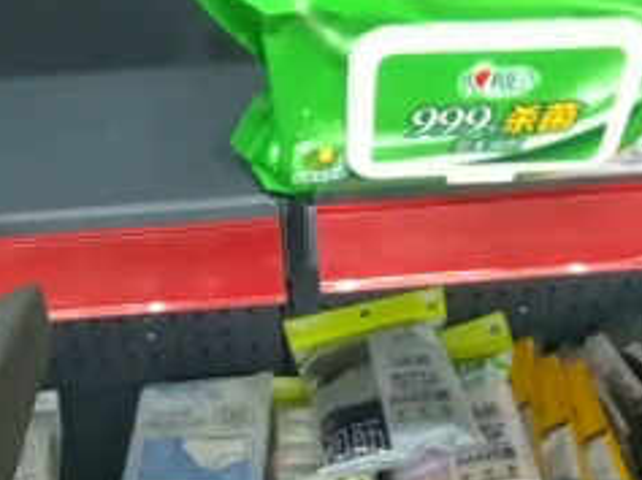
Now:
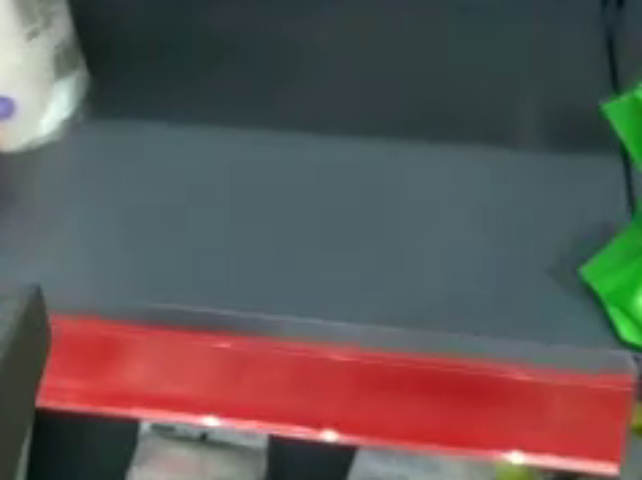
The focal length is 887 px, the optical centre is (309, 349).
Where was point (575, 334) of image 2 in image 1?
[227, 191]
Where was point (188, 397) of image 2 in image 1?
out of view
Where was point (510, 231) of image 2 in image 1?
[176, 126]
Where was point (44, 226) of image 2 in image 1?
out of view
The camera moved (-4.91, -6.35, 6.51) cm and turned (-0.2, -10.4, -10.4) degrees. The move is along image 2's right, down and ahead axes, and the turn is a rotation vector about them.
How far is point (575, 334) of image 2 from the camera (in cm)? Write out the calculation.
Match in image 1: (227, 191)
Lens distortion: small
Corrected for the turn = (227, 191) rotated by (0.2, 10.4, 10.4) degrees = (418, 190)
Parallax in x = 418 − 575 = -157 px
Pixels from centre = 418 − 309 = 109 px
Depth = (focal length × move right − pixels from centre × move ahead) / parallax = (887 × (-4.91) − 109 × 6.51) / (-157) = (-4355.17 − 709.59) / (-157) = -5064.76 / (-157) = 32.3 cm
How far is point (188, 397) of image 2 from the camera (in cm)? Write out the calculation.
Match in image 1: out of view, so can't triangulate
Depth by eye ≈ 34.4 cm
